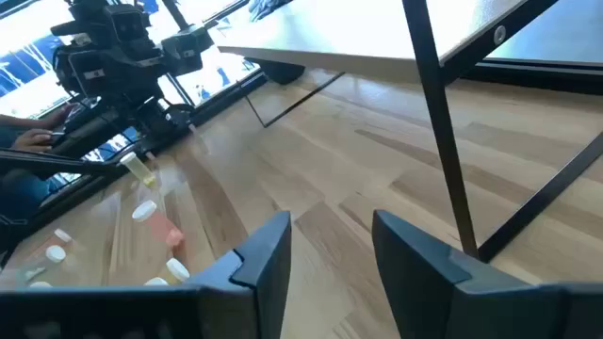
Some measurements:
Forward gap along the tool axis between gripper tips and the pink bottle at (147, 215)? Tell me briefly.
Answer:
Roughly 19.9 centimetres ahead of the tips.
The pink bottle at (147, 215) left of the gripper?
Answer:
yes
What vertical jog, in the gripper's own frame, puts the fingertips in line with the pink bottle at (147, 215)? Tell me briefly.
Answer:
Move 10.8 centimetres down.
